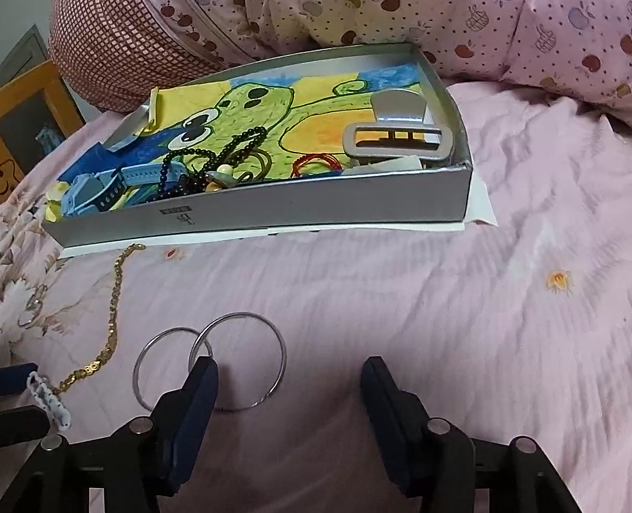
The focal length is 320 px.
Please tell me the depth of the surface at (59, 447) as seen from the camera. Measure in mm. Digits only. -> 50
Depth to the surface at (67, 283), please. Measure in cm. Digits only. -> 19.4
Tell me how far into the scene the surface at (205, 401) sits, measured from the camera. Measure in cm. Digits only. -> 9.3
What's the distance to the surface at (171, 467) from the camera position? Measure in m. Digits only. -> 0.058
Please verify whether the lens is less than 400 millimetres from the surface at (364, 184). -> yes
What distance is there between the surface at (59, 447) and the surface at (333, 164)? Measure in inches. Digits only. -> 7.9
